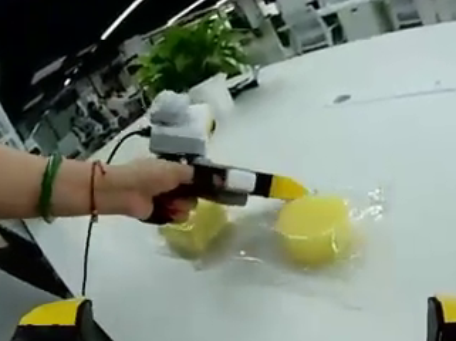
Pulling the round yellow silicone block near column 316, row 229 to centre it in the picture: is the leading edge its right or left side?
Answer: Left
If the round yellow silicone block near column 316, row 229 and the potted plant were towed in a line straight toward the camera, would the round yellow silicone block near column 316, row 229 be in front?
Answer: Yes
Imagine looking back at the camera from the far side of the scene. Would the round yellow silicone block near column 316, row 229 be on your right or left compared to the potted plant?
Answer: Left
